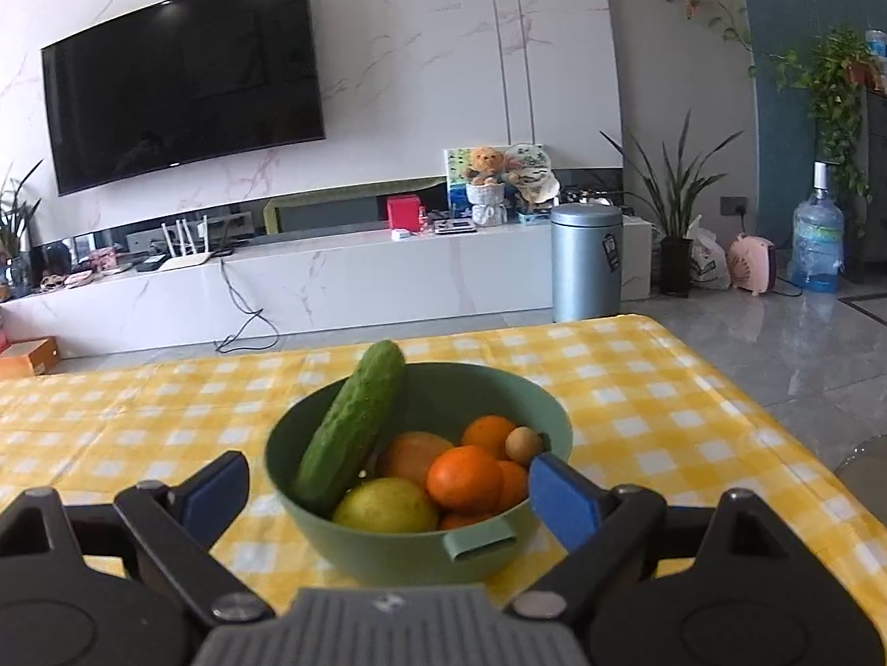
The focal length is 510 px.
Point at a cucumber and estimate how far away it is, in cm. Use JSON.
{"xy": [355, 434], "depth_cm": 32.7}
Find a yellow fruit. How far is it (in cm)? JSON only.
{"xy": [385, 506], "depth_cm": 28.5}
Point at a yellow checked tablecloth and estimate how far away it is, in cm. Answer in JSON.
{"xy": [126, 424], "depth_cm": 53.0}
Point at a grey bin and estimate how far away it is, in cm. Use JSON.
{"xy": [587, 260], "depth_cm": 155.5}
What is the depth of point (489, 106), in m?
1.848
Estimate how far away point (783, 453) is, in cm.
33.9
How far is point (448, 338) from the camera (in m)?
0.660
